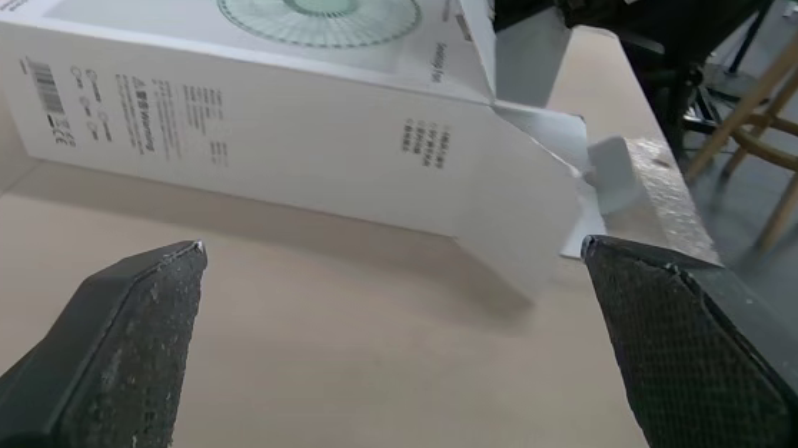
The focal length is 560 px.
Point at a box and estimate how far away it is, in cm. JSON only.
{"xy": [306, 80], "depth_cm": 25.5}
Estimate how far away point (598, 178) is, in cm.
36.7
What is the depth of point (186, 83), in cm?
26.2
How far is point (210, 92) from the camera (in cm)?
26.4
